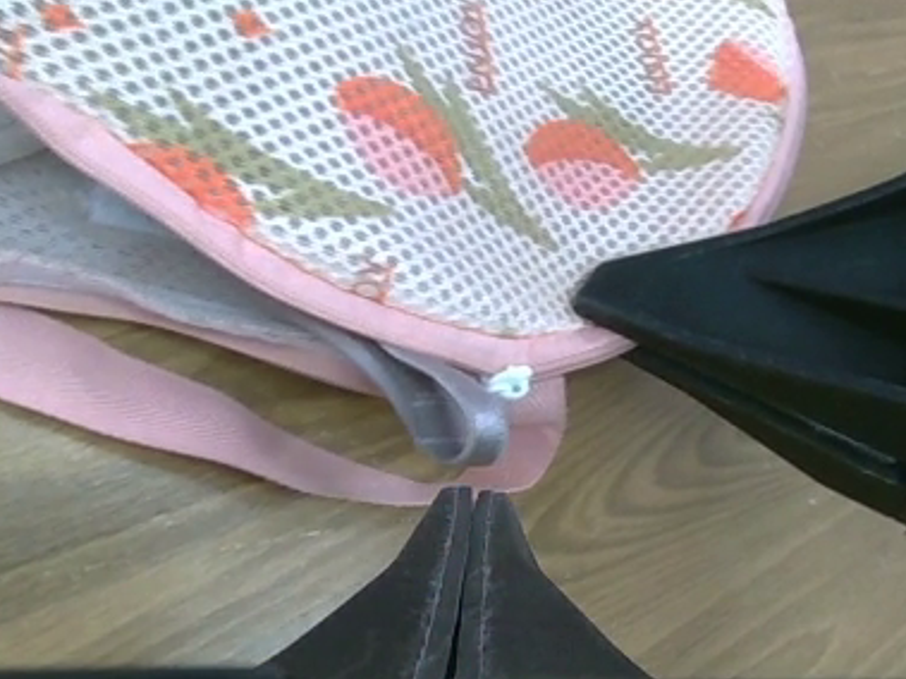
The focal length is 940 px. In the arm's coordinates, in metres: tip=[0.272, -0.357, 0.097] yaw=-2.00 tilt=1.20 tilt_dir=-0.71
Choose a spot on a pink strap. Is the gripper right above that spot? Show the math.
Pink strap: at (22, 357)
Where the gripper would land: (283, 550)
Offset right in the image: about -0.059 m
Offset up in the image: about 0.035 m
Image right, in the arm's axes = (cos(yaw), sin(yaw)) = (cos(-2.00), sin(-2.00)) = (-0.416, -0.909)
Image up, in the arm's axes = (-sin(yaw), cos(yaw)) = (0.909, -0.416)
Move = offset right * image right + offset up * image up = -0.059 * (-0.416, -0.909) + 0.035 * (0.909, -0.416) = (0.056, 0.039) m
Goal = tip + move = (0.272, -0.357) + (0.056, 0.039) = (0.328, -0.318) m
Length of the move = sqrt(0.056^2 + 0.039^2) = 0.068 m
Lined up (within 0.02 m)? 0.068 >= 0.02, so no
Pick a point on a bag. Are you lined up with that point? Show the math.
Bag: at (309, 94)
Where the gripper would land: (283, 550)
Offset right in the image: about -0.022 m, after correcting for the viewing angle (in raw pixels, the point is right of the landing spot)
Offset up in the image: about 0.081 m
Image right, in the arm's axes = (cos(yaw), sin(yaw)) = (cos(-2.00), sin(-2.00)) = (-0.416, -0.909)
Image up, in the arm's axes = (-sin(yaw), cos(yaw)) = (0.909, -0.416)
Move = offset right * image right + offset up * image up = -0.022 * (-0.416, -0.909) + 0.081 * (0.909, -0.416) = (0.083, -0.014) m
Goal = tip + move = (0.272, -0.357) + (0.083, -0.014) = (0.355, -0.371) m
Length of the move = sqrt(0.083^2 + (-0.014)^2) = 0.084 m
Lined up (within 0.02 m)? 0.084 >= 0.02, so no
